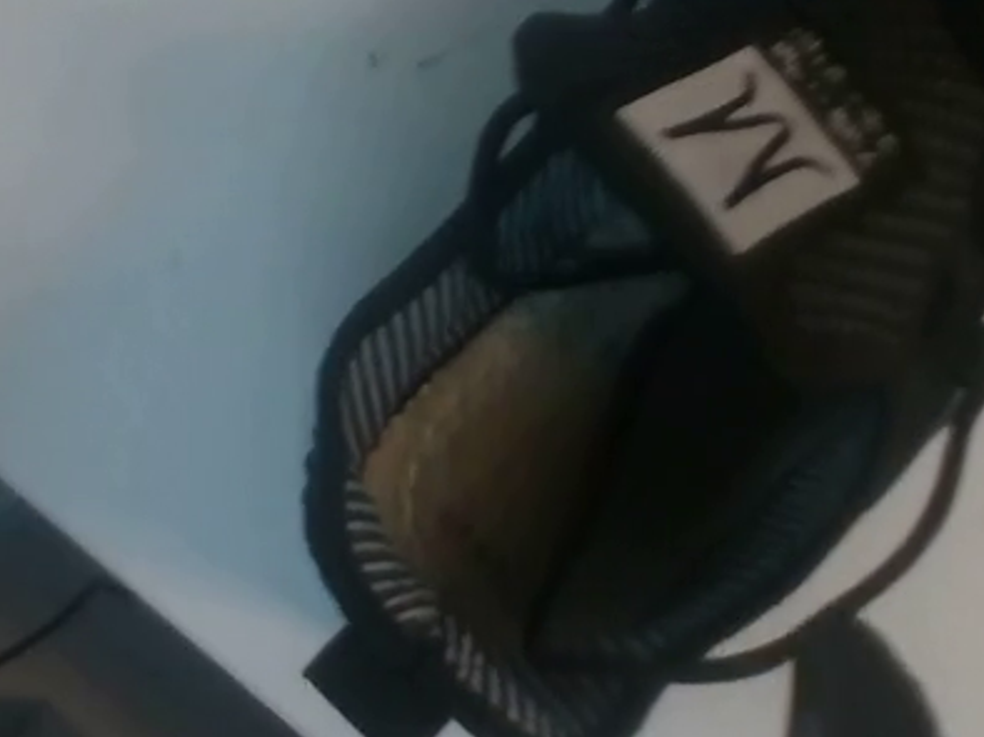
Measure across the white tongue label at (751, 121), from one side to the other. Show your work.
Physical span ≈ 2.6 cm
Edges: (716, 63), (808, 215)
Apparent span = √((808 - 716)² + (215 - 63)²) = 178 px
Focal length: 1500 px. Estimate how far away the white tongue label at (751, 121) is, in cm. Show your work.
Depth = focal length × physical span / apparent span = 1500 × 2.6 / 178 = 21.9 cm
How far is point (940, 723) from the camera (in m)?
0.307
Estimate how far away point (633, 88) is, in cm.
21.8
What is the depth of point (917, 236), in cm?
22.7
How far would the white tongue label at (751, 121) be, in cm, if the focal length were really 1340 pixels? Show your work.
Depth = focal length × physical span / apparent span = 1340 × 2.6 / 178 = 19.6 cm
